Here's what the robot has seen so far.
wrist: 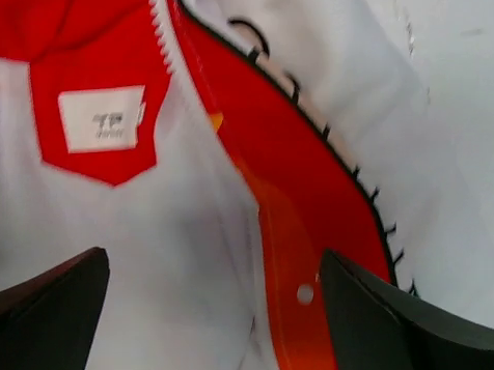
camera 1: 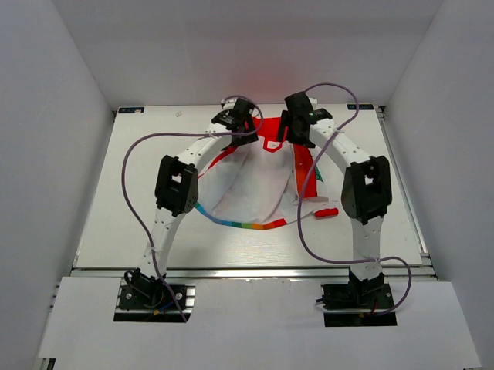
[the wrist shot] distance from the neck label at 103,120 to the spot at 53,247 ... 10 centimeters
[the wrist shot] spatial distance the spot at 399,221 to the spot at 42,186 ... 23 centimeters
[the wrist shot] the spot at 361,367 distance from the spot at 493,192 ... 19 centimeters
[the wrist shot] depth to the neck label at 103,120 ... 24 centimeters
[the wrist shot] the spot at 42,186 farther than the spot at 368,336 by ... 16 centimeters
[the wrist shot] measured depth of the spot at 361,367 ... 11 centimeters
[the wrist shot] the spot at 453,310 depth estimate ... 26 centimeters
